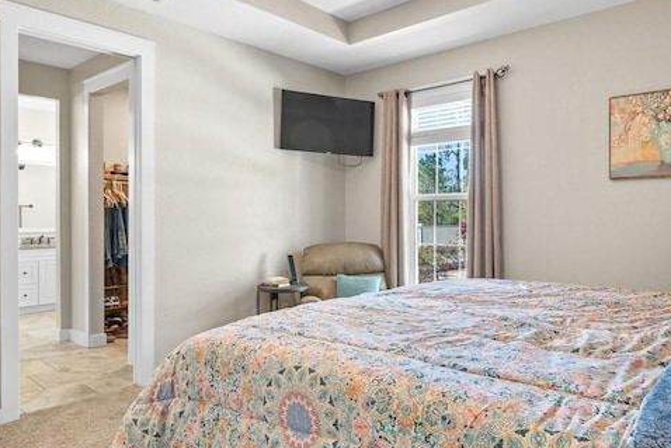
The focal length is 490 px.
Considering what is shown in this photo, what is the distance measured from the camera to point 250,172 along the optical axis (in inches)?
168

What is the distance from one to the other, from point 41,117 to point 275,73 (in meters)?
4.58

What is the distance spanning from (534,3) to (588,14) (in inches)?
18.8

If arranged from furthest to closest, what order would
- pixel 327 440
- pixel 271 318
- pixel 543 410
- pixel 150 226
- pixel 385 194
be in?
pixel 385 194 → pixel 150 226 → pixel 271 318 → pixel 327 440 → pixel 543 410

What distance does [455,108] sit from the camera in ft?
14.2

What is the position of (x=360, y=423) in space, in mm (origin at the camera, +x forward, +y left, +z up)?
(1209, -62, -492)

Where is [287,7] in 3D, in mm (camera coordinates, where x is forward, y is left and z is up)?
(3712, 359, 1626)

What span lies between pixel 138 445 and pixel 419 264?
3.32 m

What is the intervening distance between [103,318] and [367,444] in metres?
4.39

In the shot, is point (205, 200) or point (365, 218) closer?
point (205, 200)

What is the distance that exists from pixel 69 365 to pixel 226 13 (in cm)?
308

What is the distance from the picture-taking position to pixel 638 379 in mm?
1125

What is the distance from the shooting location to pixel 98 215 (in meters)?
4.85

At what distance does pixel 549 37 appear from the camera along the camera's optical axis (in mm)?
3618

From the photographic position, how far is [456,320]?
6.13ft

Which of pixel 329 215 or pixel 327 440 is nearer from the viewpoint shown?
pixel 327 440

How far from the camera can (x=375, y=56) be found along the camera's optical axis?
178 inches

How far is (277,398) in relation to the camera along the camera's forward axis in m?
1.41

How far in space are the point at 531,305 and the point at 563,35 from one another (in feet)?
7.77

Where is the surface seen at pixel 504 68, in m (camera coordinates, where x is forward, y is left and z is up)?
(3.85, -1.36, 1.25)

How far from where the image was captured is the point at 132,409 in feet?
5.67

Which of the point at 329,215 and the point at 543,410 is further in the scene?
the point at 329,215

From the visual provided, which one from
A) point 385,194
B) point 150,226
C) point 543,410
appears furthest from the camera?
point 385,194
